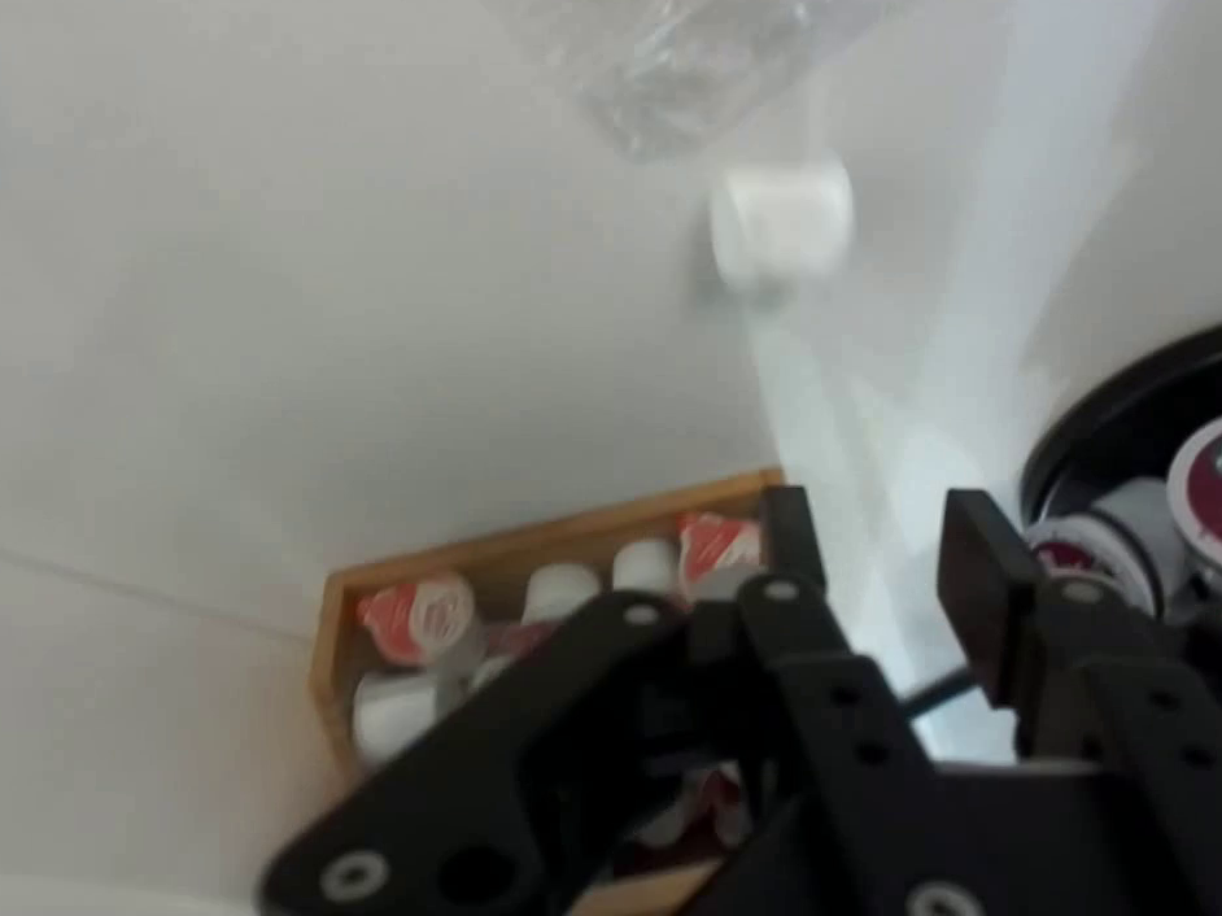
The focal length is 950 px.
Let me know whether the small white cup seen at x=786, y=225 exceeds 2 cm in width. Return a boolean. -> True
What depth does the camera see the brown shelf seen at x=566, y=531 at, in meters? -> 0.334 m.
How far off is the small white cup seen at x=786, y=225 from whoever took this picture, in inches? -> 10.2 in.
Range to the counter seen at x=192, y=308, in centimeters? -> 25.5 cm.
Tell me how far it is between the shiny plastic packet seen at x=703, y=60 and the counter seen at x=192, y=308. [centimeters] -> 15.0 cm.
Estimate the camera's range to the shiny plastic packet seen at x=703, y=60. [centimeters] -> 22.3 cm.
